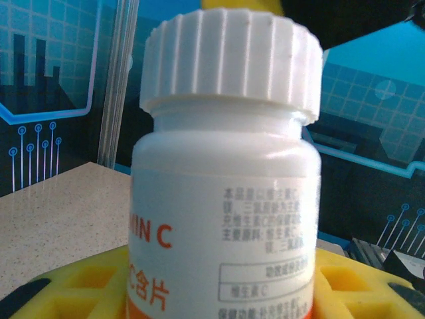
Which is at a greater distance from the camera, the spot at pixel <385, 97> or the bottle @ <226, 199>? spot at pixel <385, 97>
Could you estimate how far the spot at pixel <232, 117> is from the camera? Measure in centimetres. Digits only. 5.0
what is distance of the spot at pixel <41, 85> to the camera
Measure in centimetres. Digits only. 50.3
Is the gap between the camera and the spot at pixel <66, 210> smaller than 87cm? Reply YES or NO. YES.
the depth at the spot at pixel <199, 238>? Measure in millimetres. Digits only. 47
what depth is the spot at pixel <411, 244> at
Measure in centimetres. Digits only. 65.3
